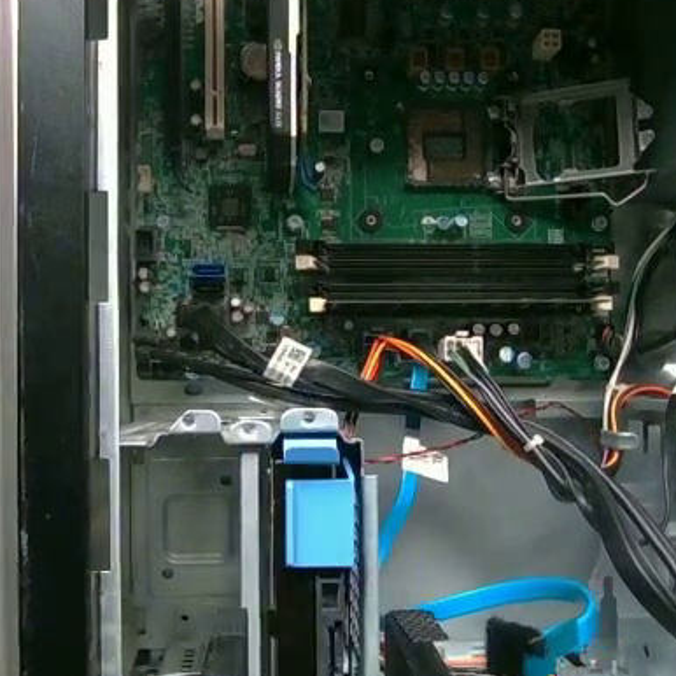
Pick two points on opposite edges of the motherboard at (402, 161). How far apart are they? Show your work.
Actual span ≈ 24.2 cm
Edges: (138, 158), (634, 165)
Apparent span = √((634 - 138)² + (165 - 158)²) = 496 px
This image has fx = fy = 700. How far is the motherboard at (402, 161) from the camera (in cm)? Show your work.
Depth = focal length · actual span / apparent span = 700 · 24.2 / 496 = 34.2 cm
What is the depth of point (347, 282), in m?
0.342
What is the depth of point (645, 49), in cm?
33.3
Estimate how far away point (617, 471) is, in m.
0.330
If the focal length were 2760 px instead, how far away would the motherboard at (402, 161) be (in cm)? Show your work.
Depth = focal length · actual span / apparent span = 2760 · 24.2 / 496 = 134.7 cm
